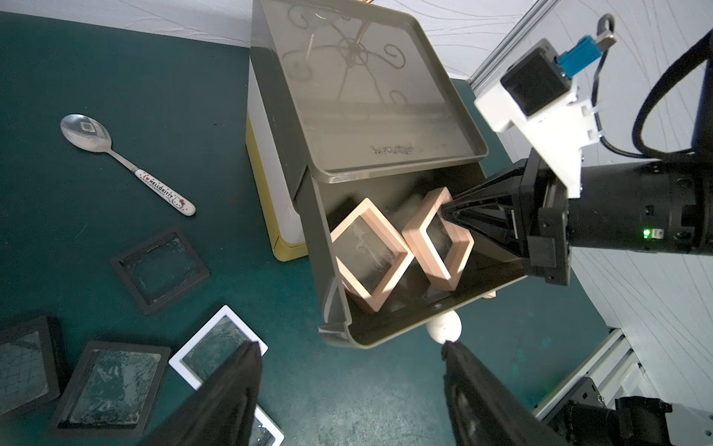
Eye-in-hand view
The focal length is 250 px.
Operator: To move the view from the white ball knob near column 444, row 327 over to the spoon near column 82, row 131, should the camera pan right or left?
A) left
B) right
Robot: A)
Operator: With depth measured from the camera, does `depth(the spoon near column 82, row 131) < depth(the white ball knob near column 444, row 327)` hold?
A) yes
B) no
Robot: B)
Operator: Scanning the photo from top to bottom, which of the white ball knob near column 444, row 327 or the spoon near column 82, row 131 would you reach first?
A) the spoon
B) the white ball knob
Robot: A)
